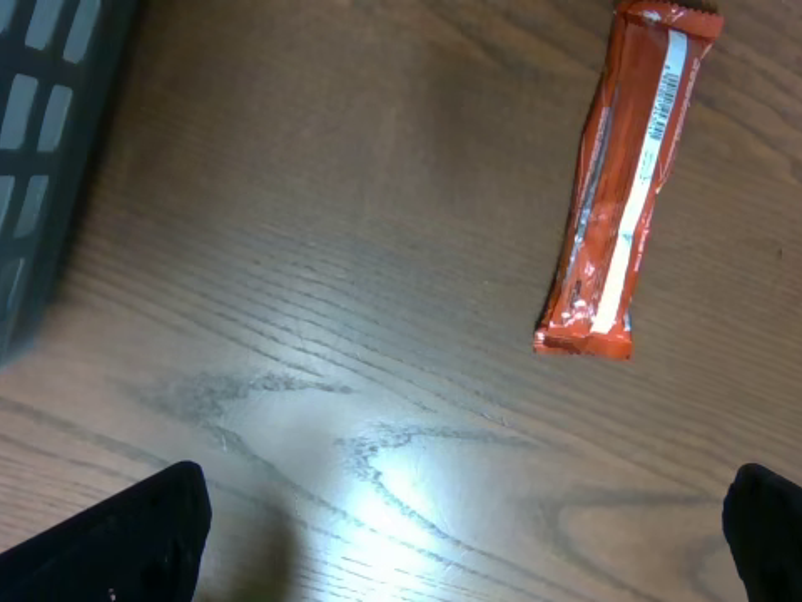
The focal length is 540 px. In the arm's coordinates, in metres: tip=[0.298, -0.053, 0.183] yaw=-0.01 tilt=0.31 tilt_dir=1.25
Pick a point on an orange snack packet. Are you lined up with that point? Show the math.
Orange snack packet: pixel (664, 35)
Where the gripper would land: (427, 307)
Gap right in the picture ~ 0.111 m
Gap up in the picture ~ 0.133 m
Picture right, in the arm's axes = (cos(yaw), sin(yaw)) = (cos(-0.01), sin(-0.01)) = (1.000, -0.010)
Picture up, in the arm's axes = (-sin(yaw), cos(yaw)) = (0.010, 1.000)
Move = gap right * picture right + gap up * picture up = 0.111 * (1.000, -0.010) + 0.133 * (0.010, 1.000) = (0.112, 0.132) m
Target = tip + move = (0.298, -0.053) + (0.112, 0.132) = (0.410, 0.079) m
Length of the move = sqrt(0.112**2 + 0.132**2) = 0.173 m
Lined up (within 0.02 m)? 0.173 >= 0.02, so no
